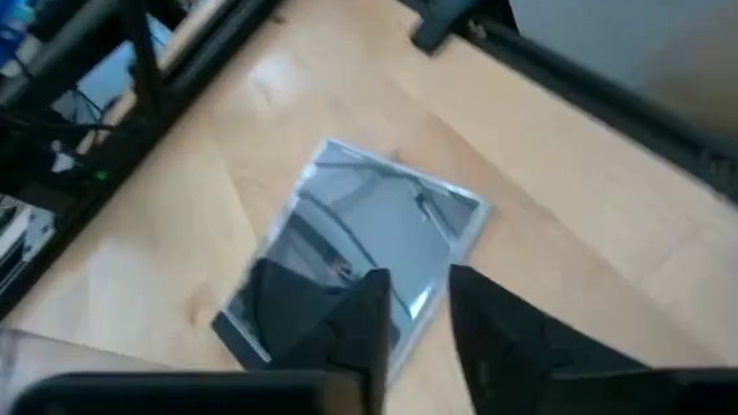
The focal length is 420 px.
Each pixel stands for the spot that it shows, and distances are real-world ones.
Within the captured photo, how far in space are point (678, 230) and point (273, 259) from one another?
8.34 inches

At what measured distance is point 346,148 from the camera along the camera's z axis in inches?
10.70

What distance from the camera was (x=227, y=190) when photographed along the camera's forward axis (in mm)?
332

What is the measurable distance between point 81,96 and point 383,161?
48.9cm

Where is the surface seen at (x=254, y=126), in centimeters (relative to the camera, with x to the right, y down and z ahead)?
(-9.4, -6.6, 34.6)

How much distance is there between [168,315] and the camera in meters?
0.310

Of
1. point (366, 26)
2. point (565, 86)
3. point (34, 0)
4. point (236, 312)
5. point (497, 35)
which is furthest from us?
point (34, 0)

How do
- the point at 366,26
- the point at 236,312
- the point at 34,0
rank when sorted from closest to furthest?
the point at 236,312, the point at 366,26, the point at 34,0

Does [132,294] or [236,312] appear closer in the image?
[236,312]

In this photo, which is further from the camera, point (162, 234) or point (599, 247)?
point (162, 234)

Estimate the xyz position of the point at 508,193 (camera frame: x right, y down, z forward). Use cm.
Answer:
(6.6, -0.7, 19.8)

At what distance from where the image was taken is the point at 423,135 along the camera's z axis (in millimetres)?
241

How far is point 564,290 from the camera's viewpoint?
0.549ft

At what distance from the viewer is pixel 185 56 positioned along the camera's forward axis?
0.430 metres

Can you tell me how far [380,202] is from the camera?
23.7 centimetres

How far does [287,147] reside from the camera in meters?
0.310

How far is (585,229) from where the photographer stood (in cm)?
17.2

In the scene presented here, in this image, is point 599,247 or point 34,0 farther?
point 34,0

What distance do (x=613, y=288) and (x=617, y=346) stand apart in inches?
0.84

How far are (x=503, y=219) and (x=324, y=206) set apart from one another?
0.369ft

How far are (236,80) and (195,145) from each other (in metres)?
0.072

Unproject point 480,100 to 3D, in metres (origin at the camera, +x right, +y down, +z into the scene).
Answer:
(0.061, -0.058, 0.228)

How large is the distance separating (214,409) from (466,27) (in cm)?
26.1
